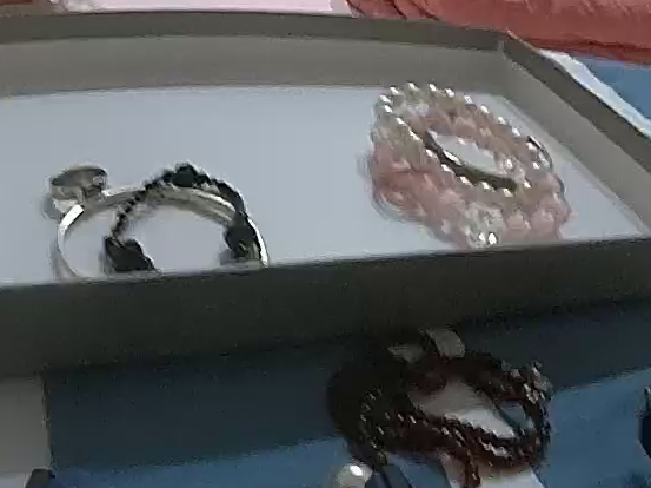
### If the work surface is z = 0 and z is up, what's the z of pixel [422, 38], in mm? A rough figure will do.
21 millimetres

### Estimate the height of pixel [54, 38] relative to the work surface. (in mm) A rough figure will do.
20 millimetres

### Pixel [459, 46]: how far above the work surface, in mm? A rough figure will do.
19 millimetres

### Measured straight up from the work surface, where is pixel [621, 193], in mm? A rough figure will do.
0 millimetres

